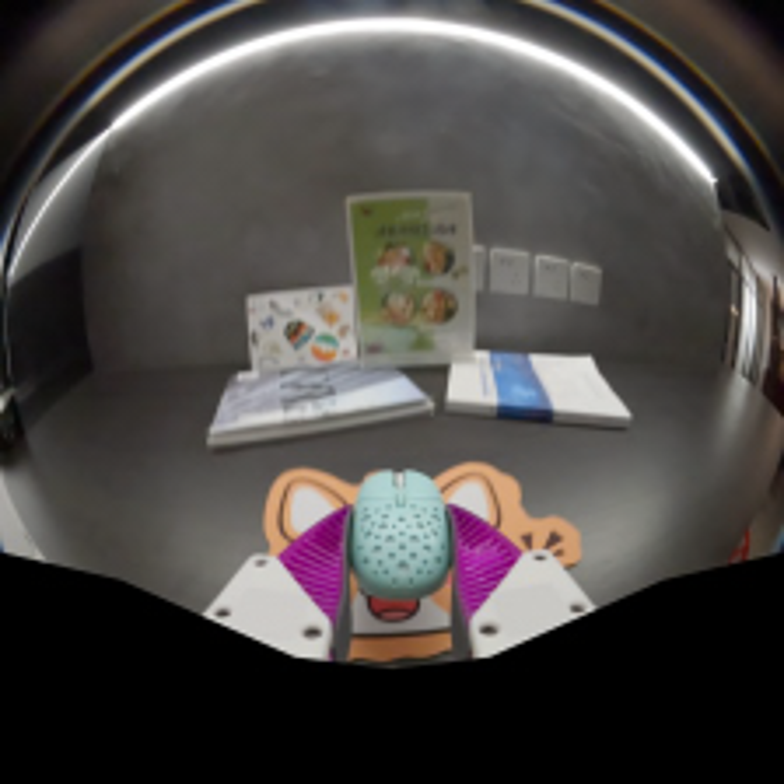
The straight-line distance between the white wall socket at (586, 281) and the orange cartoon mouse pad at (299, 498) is 70 cm.
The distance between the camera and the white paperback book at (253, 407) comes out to 41 cm.
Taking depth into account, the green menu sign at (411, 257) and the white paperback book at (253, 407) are 35 cm apart.
